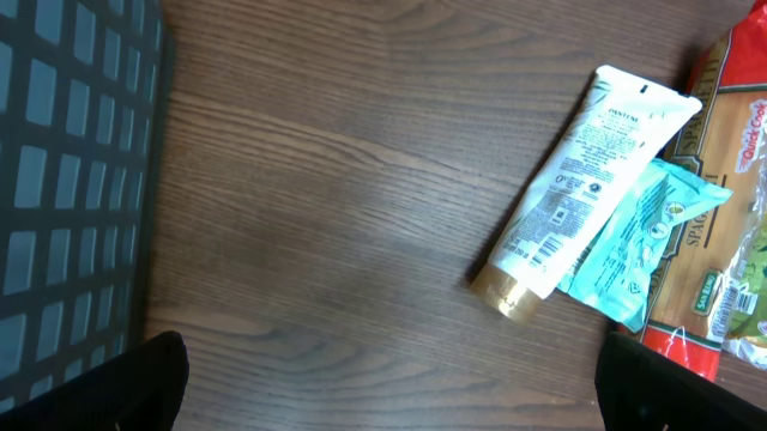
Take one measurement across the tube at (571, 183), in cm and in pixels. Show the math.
Real span ≈ 20.8 cm
Opposite edges: (480, 296), (653, 83)
Span in the image = √((653 - 480)² + (296 - 83)²) = 274 px
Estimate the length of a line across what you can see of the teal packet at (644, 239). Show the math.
Real span ≈ 11.7 cm
Opposite edges: (598, 309), (689, 172)
Span in the image = √((689 - 598)² + (309 - 172)²) = 164 px
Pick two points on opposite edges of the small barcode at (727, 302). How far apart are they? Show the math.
Real span ≈ 3.6 cm
Opposite edges: (716, 335), (733, 285)
Span in the image = √((733 - 716)² + (335 - 285)²) = 53 px
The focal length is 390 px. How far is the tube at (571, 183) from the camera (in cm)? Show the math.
Depth = focal length · real span / span in the image = 390 · 20.8 / 274 = 29.6 cm
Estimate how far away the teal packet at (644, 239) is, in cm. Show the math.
Depth = focal length · real span / span in the image = 390 · 11.7 / 164 = 27.8 cm
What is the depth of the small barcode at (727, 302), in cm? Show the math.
Depth = focal length · real span / span in the image = 390 · 3.6 / 53 = 26.5 cm
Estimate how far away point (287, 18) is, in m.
0.310
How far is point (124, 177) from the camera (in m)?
0.246
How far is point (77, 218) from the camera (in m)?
0.202
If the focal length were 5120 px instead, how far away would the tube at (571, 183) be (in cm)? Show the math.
Depth = focal length · real span / span in the image = 5120 · 20.8 / 274 = 388.7 cm
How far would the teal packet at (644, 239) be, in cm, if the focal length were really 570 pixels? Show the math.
Depth = focal length · real span / span in the image = 570 · 11.7 / 164 = 40.7 cm
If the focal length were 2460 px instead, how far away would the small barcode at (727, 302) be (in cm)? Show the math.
Depth = focal length · real span / span in the image = 2460 · 3.6 / 53 = 167.1 cm
